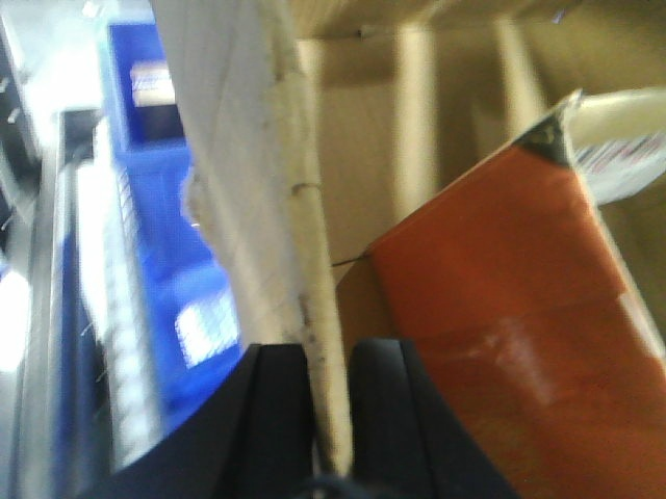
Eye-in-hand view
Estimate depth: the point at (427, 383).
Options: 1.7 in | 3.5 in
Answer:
3.5 in
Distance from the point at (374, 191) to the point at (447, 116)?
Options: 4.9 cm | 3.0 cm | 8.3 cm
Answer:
8.3 cm
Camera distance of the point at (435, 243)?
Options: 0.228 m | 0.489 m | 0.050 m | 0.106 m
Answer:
0.228 m
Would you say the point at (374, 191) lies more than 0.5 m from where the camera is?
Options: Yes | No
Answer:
No
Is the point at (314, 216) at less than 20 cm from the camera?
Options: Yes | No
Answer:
Yes
